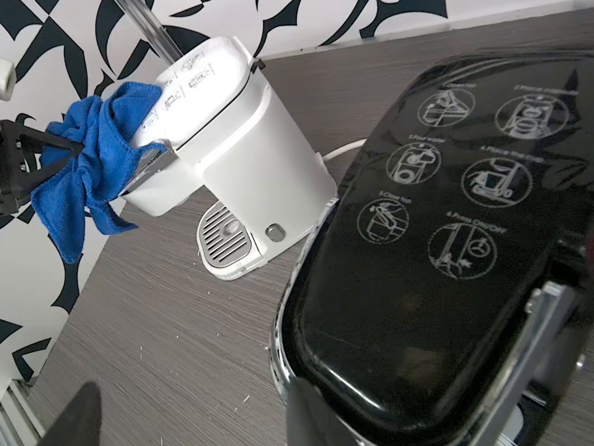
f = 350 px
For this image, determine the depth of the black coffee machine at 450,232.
I'd say 16.9 cm.

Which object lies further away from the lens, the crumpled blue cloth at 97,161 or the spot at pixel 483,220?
The crumpled blue cloth at 97,161 is deeper.

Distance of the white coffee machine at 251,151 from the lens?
The white coffee machine at 251,151 sits about 33.2 cm away.

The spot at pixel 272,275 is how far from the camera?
That's 46.9 cm.

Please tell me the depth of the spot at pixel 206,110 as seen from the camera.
I'd say 29.2 cm.

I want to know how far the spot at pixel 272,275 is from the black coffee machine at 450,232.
32.0 cm

